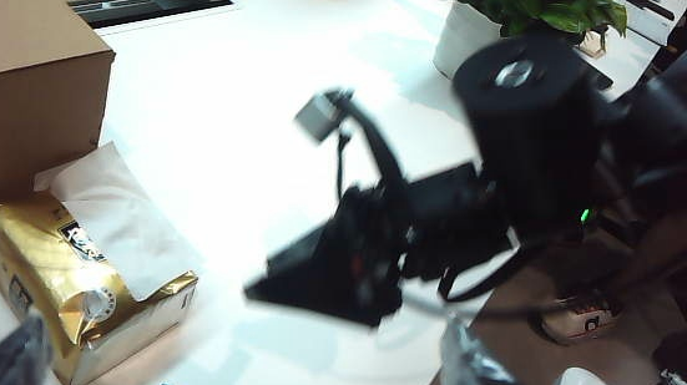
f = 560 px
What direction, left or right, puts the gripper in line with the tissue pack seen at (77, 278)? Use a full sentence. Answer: In the photo, the tissue pack seen at (77, 278) is found to the left of the gripper.
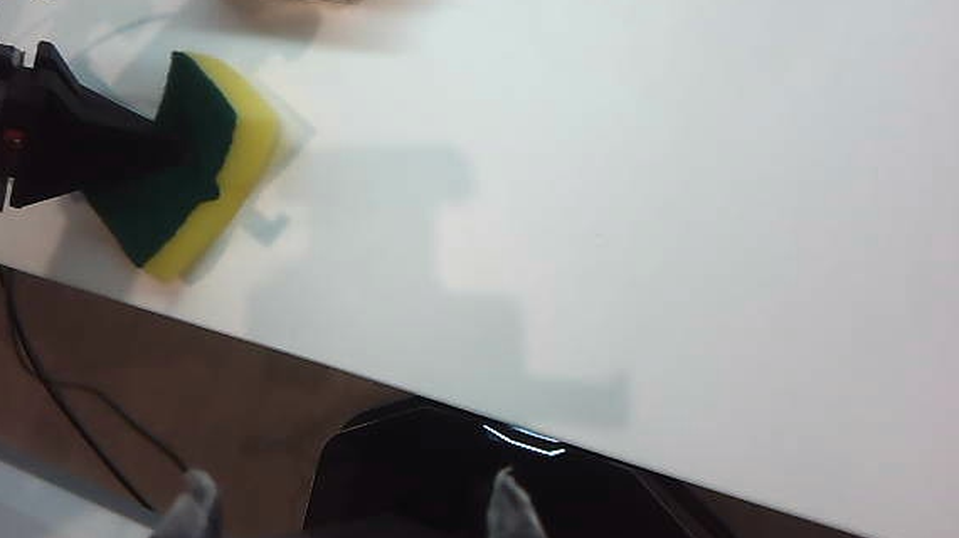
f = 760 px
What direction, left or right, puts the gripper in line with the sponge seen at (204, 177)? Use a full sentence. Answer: In the photo, the sponge seen at (204, 177) is found to the left of the gripper.
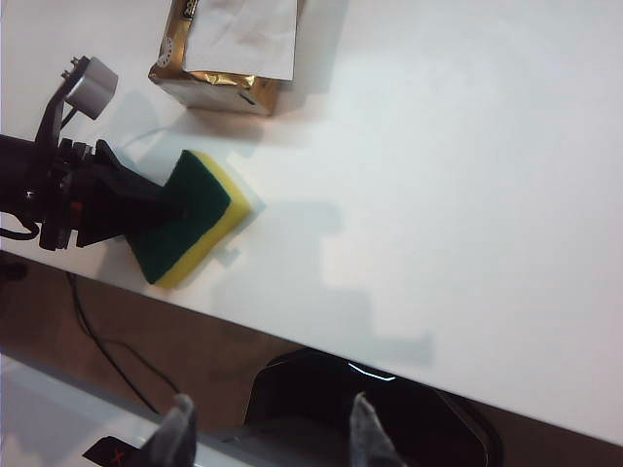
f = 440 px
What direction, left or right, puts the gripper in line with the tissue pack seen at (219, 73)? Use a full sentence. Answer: In the photo, the tissue pack seen at (219, 73) is found to the left of the gripper.
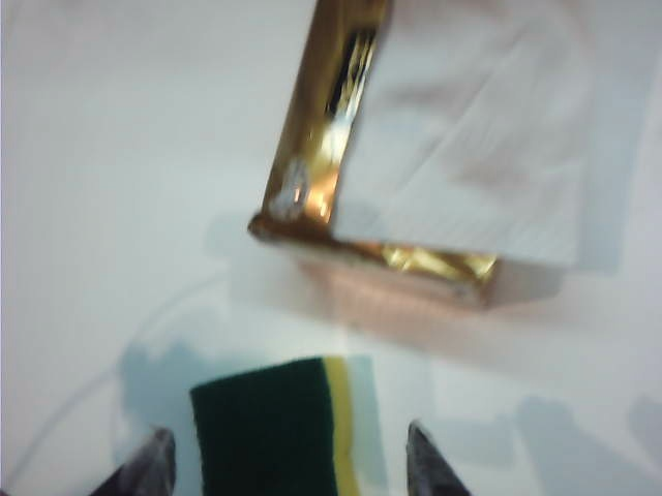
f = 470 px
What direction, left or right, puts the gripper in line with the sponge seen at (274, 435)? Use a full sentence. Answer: In the photo, the sponge seen at (274, 435) is found to the left of the gripper.
